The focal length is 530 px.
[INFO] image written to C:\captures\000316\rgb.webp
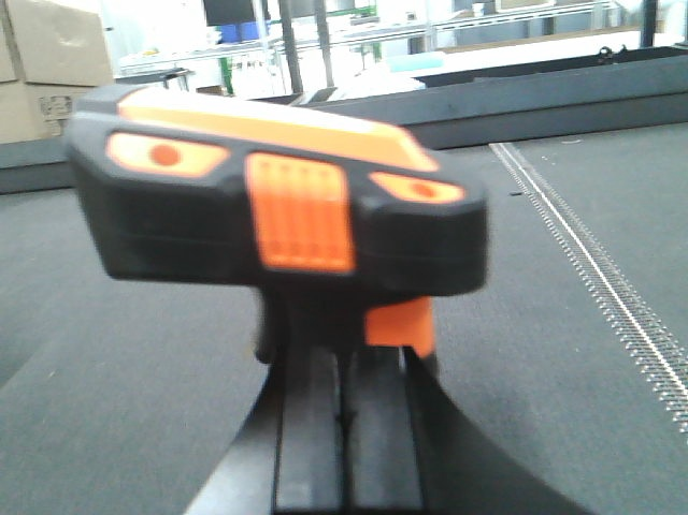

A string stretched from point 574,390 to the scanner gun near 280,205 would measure 23.8 cm.
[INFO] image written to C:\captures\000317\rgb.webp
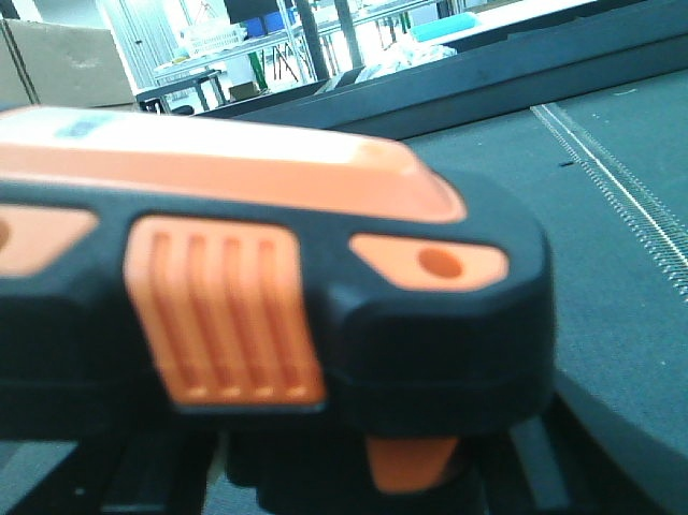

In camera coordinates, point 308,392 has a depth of 6.5 cm.
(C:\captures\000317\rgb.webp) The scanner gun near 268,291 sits 6.0 cm from the camera.
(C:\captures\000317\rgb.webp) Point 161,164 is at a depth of 6.8 cm.
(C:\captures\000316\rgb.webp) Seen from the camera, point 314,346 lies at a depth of 11.0 cm.
